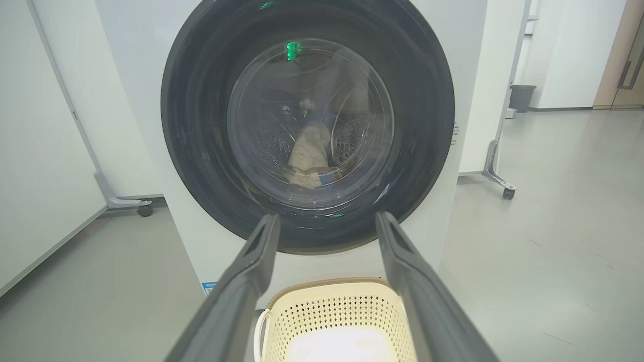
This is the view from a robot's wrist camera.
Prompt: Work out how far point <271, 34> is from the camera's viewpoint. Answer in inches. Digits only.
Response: 14.4

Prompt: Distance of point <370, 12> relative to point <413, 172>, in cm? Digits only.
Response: 25.4

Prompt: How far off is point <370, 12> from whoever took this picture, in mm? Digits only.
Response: 342

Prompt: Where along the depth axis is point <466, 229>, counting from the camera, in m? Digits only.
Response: 1.016

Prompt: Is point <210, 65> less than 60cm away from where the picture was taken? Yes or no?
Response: yes

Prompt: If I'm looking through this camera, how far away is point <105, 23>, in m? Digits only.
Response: 0.341

